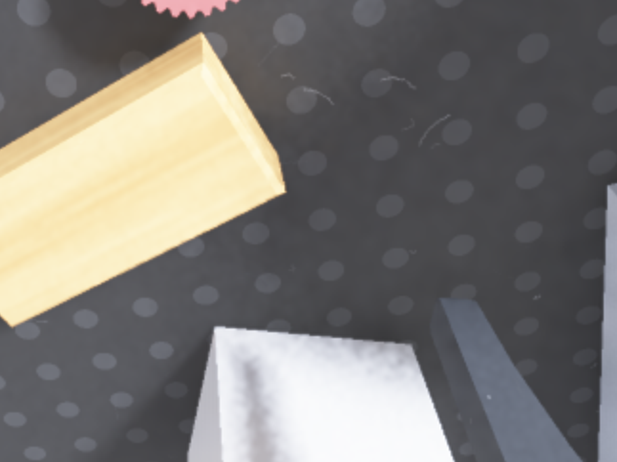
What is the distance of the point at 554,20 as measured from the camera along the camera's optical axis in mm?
138

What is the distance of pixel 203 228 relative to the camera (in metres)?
0.134

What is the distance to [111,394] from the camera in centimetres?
17.8

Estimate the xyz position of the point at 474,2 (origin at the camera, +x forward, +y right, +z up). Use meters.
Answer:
(0.134, 0.028, 0.039)

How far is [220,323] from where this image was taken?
16.9 centimetres

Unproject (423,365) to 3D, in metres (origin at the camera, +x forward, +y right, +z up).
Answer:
(0.186, 0.027, -0.033)

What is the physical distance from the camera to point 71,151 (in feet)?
0.397

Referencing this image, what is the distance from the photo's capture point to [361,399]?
16.2 cm

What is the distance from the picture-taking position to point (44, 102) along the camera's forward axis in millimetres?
131

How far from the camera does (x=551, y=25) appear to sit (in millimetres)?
139
